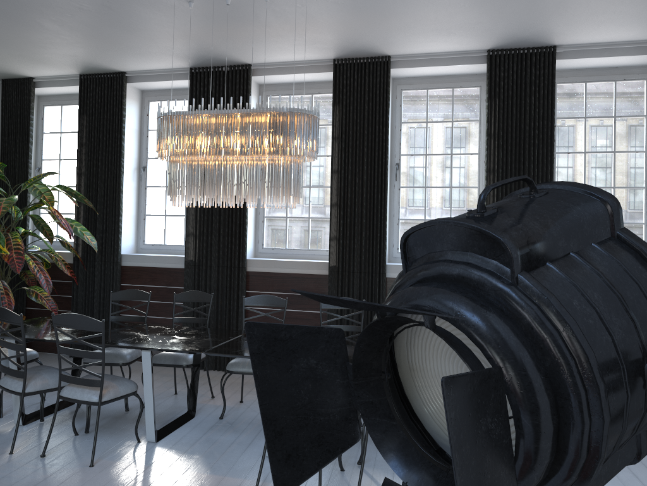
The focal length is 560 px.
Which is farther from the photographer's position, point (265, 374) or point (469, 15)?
point (469, 15)

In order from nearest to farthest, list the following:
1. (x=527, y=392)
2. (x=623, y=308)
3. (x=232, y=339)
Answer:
(x=527, y=392), (x=623, y=308), (x=232, y=339)

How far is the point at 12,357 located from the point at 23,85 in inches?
167

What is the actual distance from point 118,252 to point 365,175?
2973 mm

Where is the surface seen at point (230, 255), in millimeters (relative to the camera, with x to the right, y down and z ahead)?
(-1000, 383, 6051)

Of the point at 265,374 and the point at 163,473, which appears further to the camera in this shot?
the point at 163,473

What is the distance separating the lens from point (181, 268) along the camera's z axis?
625 centimetres

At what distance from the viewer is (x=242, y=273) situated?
5.99 m

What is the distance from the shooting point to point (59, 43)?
18.1ft

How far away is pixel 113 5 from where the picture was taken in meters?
4.54

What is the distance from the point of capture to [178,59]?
5.91 m

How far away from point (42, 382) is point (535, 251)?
4.09 meters

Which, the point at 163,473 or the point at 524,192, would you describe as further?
the point at 163,473

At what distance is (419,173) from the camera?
5.96m

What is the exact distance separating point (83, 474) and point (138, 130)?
4357 mm

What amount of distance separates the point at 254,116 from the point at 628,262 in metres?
3.48

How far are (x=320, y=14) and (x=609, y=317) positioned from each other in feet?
14.6

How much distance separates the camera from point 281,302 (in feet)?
16.1

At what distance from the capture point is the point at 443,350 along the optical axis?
2.18 feet

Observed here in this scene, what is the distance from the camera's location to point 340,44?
5.34 meters

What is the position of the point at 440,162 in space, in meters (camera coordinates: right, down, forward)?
(1.23, -0.61, 5.90)

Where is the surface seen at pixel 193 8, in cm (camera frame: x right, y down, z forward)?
(-106, -172, 456)

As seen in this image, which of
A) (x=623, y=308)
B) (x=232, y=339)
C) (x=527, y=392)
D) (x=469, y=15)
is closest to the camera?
(x=527, y=392)
